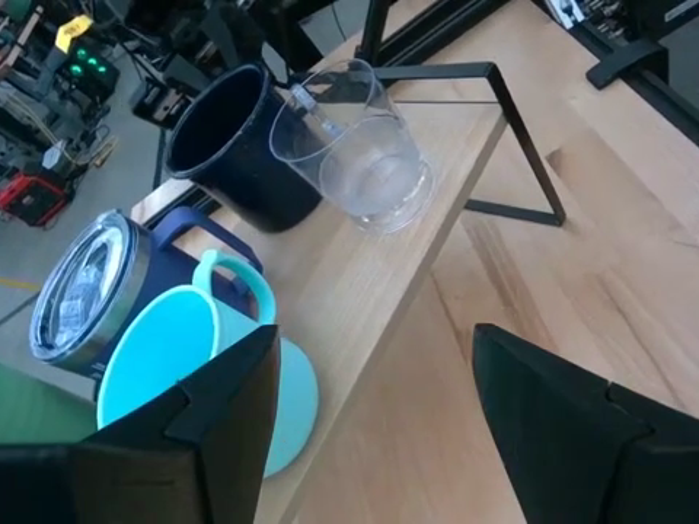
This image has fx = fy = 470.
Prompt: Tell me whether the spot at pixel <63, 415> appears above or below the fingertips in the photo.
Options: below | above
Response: below

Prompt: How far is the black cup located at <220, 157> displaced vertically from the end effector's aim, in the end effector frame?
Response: Up: 2 centimetres

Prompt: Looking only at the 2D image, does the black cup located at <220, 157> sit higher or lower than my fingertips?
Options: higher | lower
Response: higher

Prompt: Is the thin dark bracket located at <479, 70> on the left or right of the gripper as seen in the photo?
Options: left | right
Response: right

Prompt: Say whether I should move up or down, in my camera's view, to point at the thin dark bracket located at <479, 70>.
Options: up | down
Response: up

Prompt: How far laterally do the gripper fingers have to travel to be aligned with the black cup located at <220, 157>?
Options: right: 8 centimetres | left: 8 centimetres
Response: left: 8 centimetres

